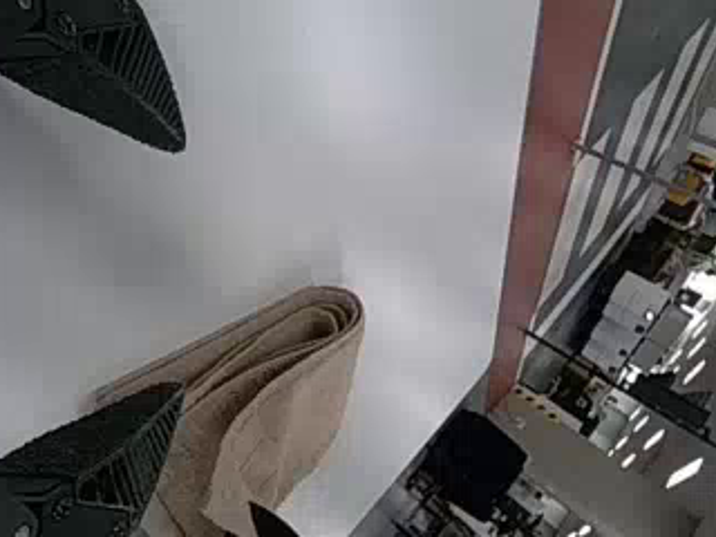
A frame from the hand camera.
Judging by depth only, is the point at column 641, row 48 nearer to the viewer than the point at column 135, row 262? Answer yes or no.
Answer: No
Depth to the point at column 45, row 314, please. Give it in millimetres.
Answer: 224
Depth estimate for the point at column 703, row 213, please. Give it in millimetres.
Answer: 6873
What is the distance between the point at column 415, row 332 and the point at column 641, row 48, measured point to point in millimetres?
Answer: 3485
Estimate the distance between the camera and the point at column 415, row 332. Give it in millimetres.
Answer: 581
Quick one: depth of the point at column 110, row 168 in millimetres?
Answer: 211
